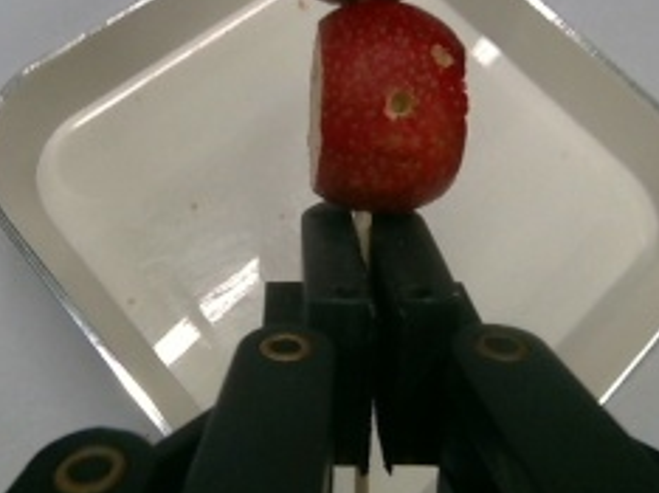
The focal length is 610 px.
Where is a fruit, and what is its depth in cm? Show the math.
Location: (390, 57)
Edge pixels: (388, 1), (388, 209)
Apparent span = 209 - 1 = 208 px
Actual span ≈ 3.2 cm
Distance from the camera = focal length × actual span / apparent span = 610 × 3.2 / 208 = 9.4 cm
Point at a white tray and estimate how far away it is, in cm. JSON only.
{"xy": [145, 156], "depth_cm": 16.2}
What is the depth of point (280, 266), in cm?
15.5
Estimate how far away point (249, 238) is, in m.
0.157
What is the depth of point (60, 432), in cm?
13.8
